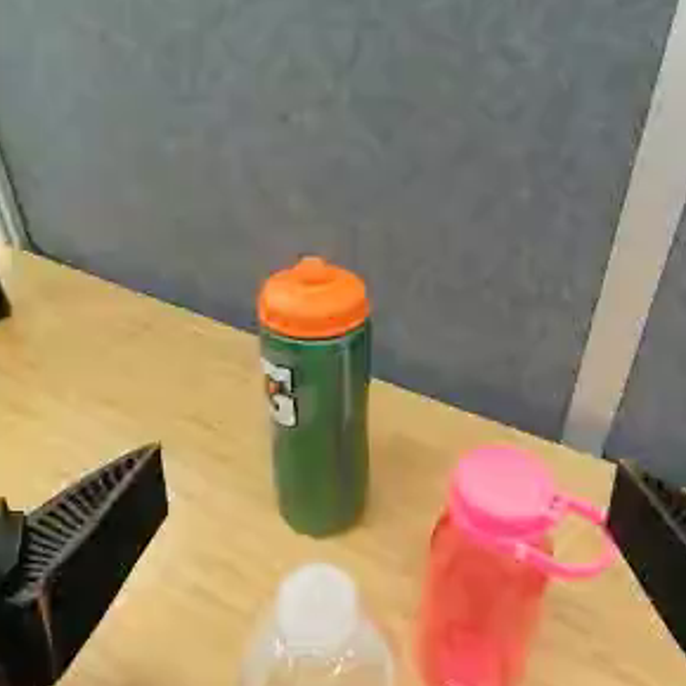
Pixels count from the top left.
What does the green bottle at pixel <320, 426> measure across, in millimeters?
=> 67
depth of the pink bottle at pixel <481, 609>
(in millimeters)
=> 291
From the camera, how far is the grey partition at pixel <320, 60>, in millimeters?
=> 505
Give the depth of the green bottle at pixel <320, 426> relative to the camera. (in millimeters)
=> 379
